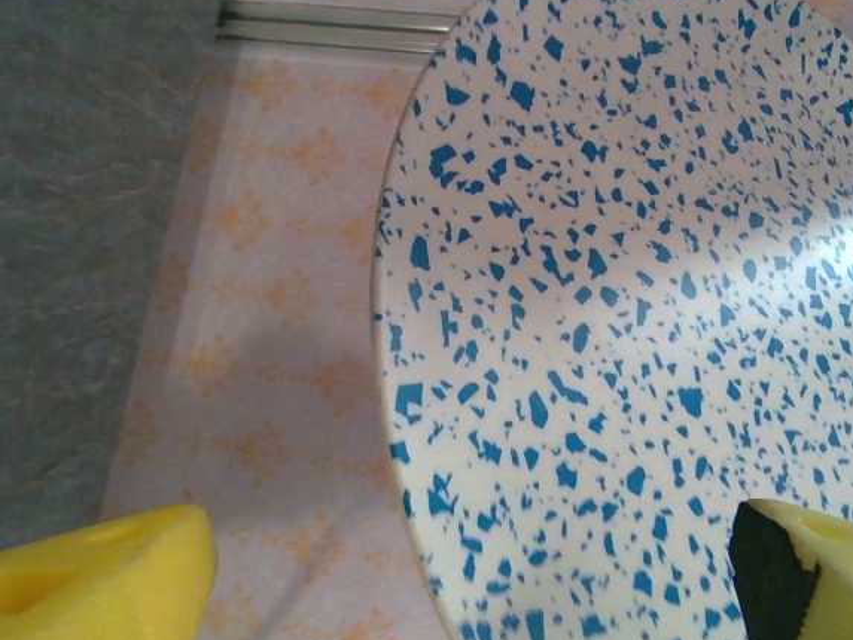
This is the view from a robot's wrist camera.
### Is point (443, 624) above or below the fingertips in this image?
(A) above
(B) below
(B) below

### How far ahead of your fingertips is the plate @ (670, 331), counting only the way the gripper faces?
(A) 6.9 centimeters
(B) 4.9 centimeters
(B) 4.9 centimeters

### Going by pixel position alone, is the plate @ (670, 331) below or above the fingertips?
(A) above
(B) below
(A) above

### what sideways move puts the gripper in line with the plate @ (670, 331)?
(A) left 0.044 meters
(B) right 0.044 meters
(B) right 0.044 meters

